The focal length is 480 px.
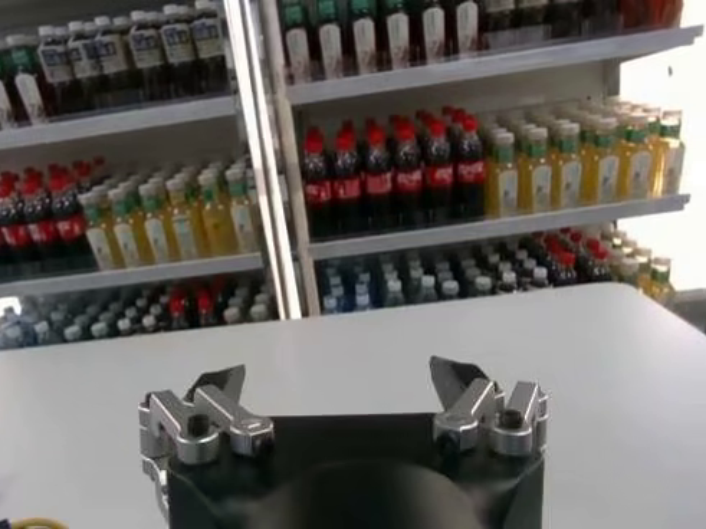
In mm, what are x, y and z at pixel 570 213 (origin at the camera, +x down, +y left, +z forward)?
(-116, -493, 1112)

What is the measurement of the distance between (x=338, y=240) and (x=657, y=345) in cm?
74.4

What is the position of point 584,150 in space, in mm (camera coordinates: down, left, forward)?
(-257, -520, 1103)

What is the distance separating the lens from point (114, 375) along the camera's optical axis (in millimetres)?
535

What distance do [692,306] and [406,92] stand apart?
1196mm

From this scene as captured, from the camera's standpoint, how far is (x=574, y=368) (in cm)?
46.0

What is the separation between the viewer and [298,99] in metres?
1.04

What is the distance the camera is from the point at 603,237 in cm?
136.7

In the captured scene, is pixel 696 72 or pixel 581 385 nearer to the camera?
pixel 581 385

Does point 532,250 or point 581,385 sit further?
point 532,250

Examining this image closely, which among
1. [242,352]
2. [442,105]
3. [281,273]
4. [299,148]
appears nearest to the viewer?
[242,352]

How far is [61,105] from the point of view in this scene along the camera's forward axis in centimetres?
107.7

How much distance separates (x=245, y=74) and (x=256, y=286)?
2.022ft

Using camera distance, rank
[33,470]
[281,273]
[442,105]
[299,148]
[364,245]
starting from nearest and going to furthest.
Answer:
[33,470] → [281,273] → [364,245] → [299,148] → [442,105]

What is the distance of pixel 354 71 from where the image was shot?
107.9cm

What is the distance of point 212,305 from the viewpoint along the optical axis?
3.894 ft

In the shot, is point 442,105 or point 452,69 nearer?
point 452,69

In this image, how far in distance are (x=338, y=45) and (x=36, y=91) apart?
0.70 metres

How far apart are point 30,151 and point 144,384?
4.107ft

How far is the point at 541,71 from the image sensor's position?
138.4 cm

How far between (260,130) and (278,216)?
0.18 m

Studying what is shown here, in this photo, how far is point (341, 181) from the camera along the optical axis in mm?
1107

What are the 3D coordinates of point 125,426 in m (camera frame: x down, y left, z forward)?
(0.157, 0.221, 0.448)
